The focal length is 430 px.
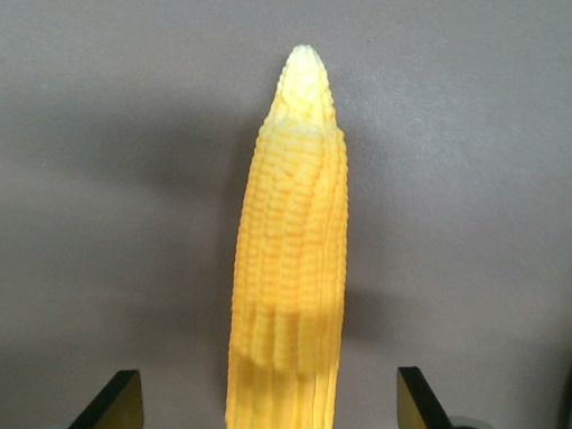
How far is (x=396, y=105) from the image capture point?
18.7cm

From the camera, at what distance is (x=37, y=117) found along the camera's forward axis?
0.646ft

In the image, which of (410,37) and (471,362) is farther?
(471,362)

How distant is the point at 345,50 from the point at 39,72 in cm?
13.4

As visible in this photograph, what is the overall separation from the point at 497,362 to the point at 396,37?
0.16 metres

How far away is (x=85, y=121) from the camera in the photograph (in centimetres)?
19.6

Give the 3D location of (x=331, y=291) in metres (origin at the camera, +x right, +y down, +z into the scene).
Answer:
(0.018, 0.030, 0.166)

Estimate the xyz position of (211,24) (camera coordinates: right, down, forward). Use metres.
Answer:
(-0.032, -0.081, 0.185)

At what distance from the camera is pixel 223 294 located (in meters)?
0.21

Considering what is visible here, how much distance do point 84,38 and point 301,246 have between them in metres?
0.13

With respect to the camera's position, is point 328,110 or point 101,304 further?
point 101,304

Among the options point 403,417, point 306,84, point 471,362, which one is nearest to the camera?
point 403,417

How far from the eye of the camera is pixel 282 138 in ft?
0.52

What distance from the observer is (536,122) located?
185mm

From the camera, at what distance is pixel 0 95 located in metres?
0.20

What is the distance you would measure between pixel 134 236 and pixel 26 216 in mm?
52

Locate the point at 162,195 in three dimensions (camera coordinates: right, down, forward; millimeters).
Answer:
(-56, -9, 200)

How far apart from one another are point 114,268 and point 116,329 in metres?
0.03

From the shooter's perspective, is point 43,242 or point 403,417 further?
point 43,242

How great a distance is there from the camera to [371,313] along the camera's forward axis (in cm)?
20.5

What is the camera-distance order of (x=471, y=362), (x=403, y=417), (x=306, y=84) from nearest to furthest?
(x=403, y=417), (x=306, y=84), (x=471, y=362)

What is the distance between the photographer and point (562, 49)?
0.18m

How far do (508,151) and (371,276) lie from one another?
0.08 m
